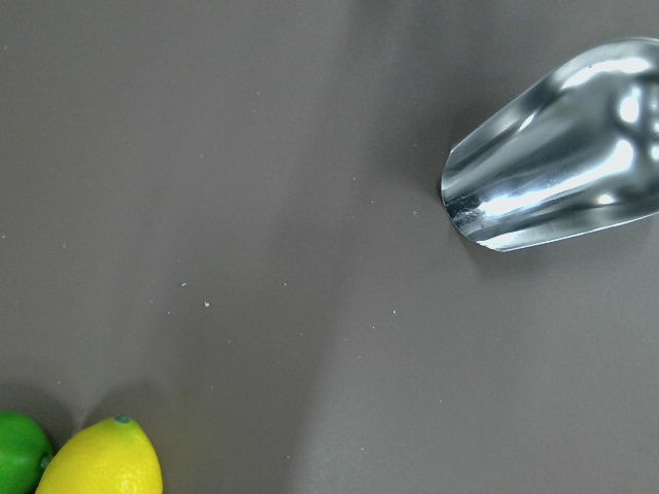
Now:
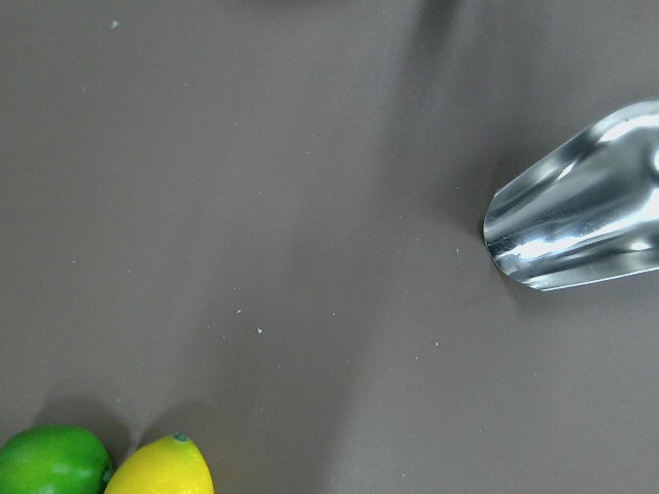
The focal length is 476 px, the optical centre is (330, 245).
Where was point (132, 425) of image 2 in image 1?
[74, 408]
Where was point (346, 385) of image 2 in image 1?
[300, 358]
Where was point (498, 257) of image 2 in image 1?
[457, 218]
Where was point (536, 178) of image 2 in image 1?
[497, 130]
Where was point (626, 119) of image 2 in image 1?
[589, 65]
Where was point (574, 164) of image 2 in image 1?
[535, 113]
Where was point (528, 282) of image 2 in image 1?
[487, 243]
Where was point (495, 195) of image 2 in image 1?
[453, 151]
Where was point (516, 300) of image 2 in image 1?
[476, 262]
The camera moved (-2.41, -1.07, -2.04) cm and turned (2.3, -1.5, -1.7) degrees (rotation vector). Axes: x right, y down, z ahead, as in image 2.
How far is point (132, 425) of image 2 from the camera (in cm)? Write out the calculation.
Same point in image 1: (74, 408)
Lens distortion: small
Corrected for the turn = (74, 408) rotated by (-2.3, 1.5, 1.7) degrees = (81, 420)
Shift in x = 81 - 132 = -51 px
Pixels from centre = 81 - 330 = -249 px
Depth = (focal length · move right - pixels from centre · move ahead) / shift = (476 · (-2.41) - (-249) · (-2.04)) / (-51) = (-1147.16 - 507.96) / (-51) = -1655.12 / (-51) = 32.5 cm
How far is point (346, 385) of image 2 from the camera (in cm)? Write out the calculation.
Same point in image 1: (300, 358)
Lens distortion: small
Corrected for the turn = (300, 358) rotated by (-2.3, 1.5, 1.7) degrees = (309, 377)
Shift in x = 309 - 346 = -37 px
Pixels from centre = 309 - 330 = -21 px
Depth = (focal length · move right - pixels from centre · move ahead) / shift = (476 · (-2.41) - (-21) · (-2.04)) / (-37) = (-1147.16 - 42.84) / (-37) = -1190 / (-37) = 32.2 cm
